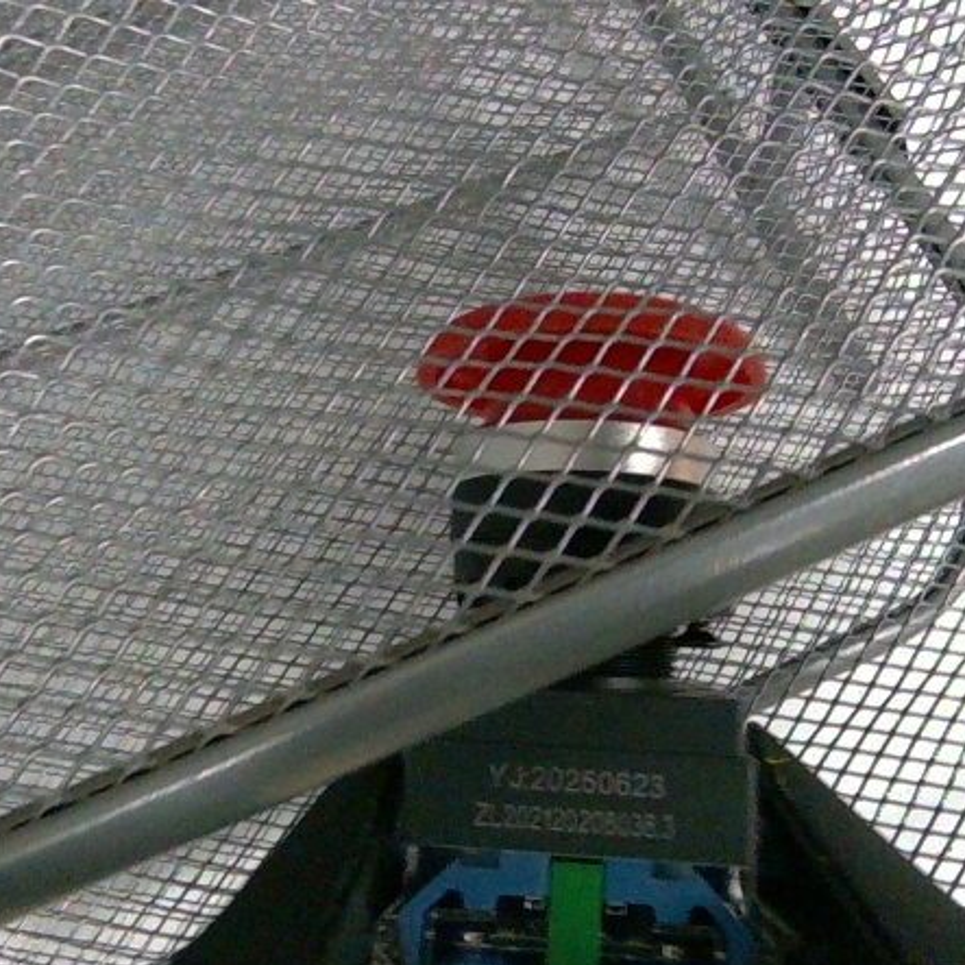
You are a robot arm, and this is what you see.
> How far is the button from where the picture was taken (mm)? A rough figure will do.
about 87mm
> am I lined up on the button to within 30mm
nope
